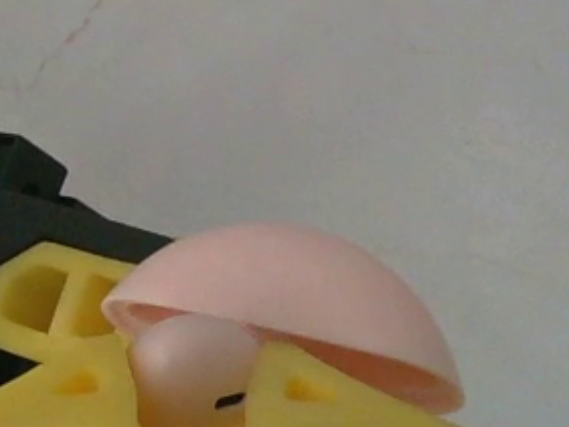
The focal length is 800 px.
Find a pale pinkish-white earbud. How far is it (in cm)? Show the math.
Position in the image: (193, 359)
Edges: (134, 382), (248, 382)
Size in pixels = 248 - 134 = 114 px
Real size ≈ 1.2 cm
Distance = focal length × real size / size in pixels = 800 × 1.2 / 114 = 8.4 cm
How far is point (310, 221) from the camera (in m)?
0.323
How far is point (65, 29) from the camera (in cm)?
46.6
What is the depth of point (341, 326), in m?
0.093
